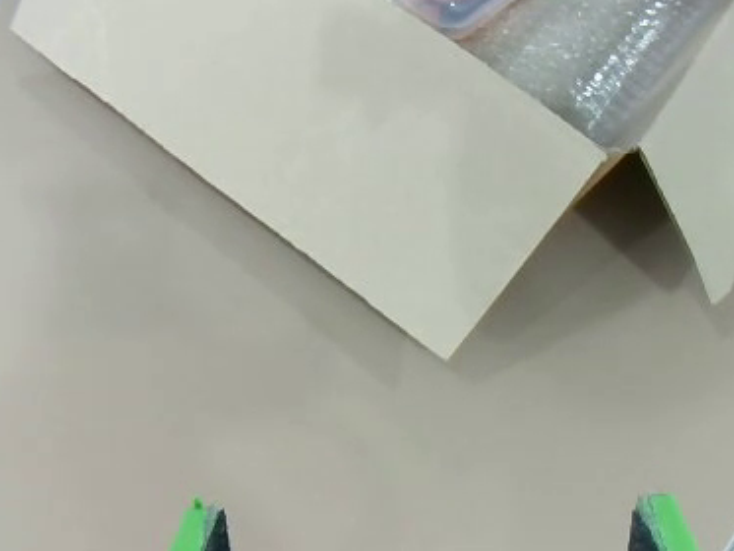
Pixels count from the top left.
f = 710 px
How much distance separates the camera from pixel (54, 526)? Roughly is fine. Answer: Looks like 14 inches.
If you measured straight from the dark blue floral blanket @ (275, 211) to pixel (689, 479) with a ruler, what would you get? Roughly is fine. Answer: I can't see the dark blue floral blanket here.
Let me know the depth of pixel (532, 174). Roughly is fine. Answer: Roughly 13 inches.
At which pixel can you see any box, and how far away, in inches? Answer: (321, 95), 14 inches
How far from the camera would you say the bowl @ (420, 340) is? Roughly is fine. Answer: I can't spot any bowl.
